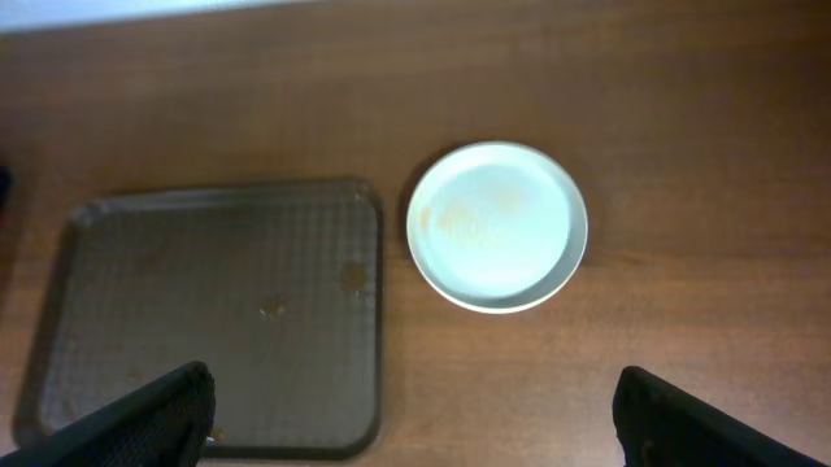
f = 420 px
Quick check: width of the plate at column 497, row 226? Roughly 19.7 cm.
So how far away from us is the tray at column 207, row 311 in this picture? Depth: 48.1 cm.
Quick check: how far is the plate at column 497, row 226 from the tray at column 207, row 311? I get 34.6 cm.
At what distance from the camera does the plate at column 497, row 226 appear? About 47.2 cm.
